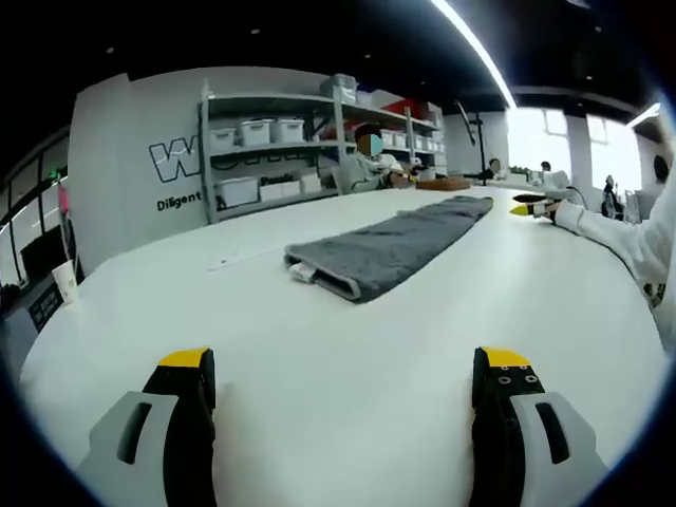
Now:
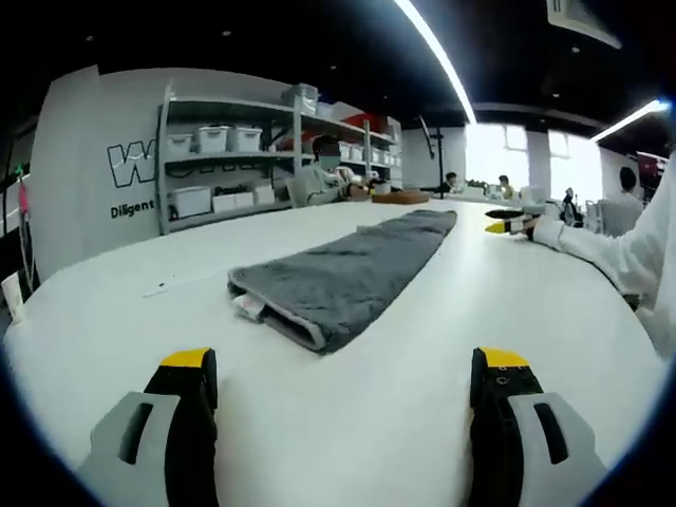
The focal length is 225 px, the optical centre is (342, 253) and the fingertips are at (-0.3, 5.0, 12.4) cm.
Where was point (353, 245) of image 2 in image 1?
[391, 227]
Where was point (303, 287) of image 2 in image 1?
[346, 257]
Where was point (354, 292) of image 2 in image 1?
[386, 260]
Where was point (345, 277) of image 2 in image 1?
[381, 250]
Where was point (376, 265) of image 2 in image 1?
[409, 243]
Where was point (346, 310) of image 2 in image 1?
[379, 272]
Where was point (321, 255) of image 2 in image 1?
[363, 234]
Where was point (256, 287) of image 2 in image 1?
[309, 257]
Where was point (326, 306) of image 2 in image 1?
[364, 270]
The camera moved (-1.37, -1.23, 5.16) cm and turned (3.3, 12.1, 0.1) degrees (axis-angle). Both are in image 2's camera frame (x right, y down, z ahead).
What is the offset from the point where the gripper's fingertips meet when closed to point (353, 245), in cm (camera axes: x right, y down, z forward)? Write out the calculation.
Same point in image 1: (391, 227)
Lens distortion: too large to triangulate
Depth: about 35.4 cm
Right of the camera = (x - centre x) * depth / focal length = (353 - 342) * 35.4 / 225 = 1.7 cm
Down from the camera = (y - centre y) * depth / focal length = (245 - 253) * 35.4 / 225 = -1.3 cm
From the fingertips = (right, down, depth) - fingertips = (1.7, -1.3, 35.4) - (-0.3, 5.0, 12.4) = (2.0, -6.3, 23.0) cm
Would the fingertips close on that exact spot? no
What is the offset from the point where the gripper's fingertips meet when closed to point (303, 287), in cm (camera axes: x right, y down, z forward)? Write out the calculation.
Same point in image 1: (346, 257)
Lens distortion: small
Corrected for the turn = (346, 257) rotated by (-3.3, -12.1, -0.1) degrees = (298, 270)
Disparity in y = 270 - 287 = -17 px
Pixels from centre = 270 - 253 = 17 px
Depth = (focal length * move down - pixels from centre * move ahead) / disparity = (225 * (-1.23) - 17 * 5.16) / (-17) = (-276.75 - 87.72) / (-17) = -364.47 / (-17) = 21.4 cm
Right of the camera: about -3.8 cm
Down from the camera: about 3.4 cm
From the fingertips = (right, down, depth) - fingertips = (-3.8, 3.4, 21.4) - (-0.3, 5.0, 12.4) = (-3.5, -1.6, 9.0) cm
Would the fingertips close on that exact spot? no
